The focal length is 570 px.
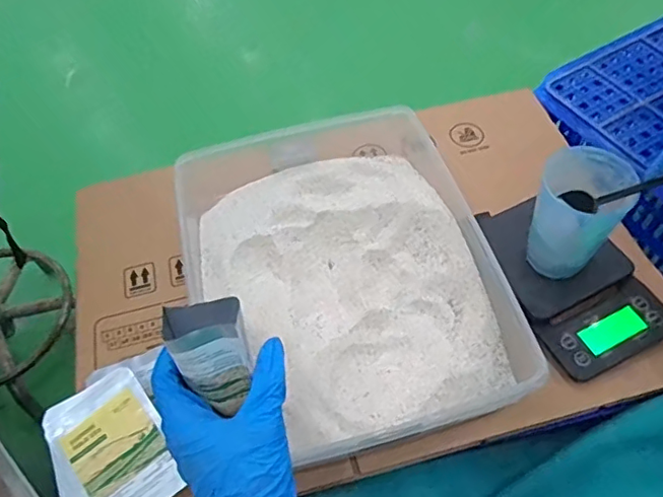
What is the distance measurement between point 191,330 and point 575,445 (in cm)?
39.7

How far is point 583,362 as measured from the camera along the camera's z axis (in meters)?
0.534

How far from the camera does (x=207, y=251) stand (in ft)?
2.056

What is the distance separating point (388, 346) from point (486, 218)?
21.2cm

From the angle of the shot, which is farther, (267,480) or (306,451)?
(306,451)

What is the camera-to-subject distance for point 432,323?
0.568m

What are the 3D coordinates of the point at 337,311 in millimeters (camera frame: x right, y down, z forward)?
(6, 63, 568)

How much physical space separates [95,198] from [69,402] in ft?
0.917

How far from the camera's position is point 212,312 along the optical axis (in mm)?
342

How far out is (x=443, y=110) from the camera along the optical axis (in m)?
0.752

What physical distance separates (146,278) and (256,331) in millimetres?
182

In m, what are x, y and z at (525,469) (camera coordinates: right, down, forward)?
(0.180, 0.205, 0.527)

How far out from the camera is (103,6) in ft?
4.611

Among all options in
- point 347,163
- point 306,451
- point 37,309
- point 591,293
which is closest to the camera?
point 306,451

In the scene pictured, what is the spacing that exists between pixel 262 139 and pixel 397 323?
28.4 centimetres

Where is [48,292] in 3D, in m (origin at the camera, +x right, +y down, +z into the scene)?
(-0.588, 0.092, 1.193)

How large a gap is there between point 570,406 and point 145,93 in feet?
4.372

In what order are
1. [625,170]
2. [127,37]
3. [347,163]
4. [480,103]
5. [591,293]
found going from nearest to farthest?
[625,170] < [591,293] < [347,163] < [480,103] < [127,37]

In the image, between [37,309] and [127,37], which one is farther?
[127,37]

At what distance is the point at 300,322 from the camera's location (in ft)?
1.806

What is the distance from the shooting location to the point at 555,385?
54.0 cm

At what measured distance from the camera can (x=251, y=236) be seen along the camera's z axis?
605mm

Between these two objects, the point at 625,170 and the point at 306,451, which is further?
the point at 625,170
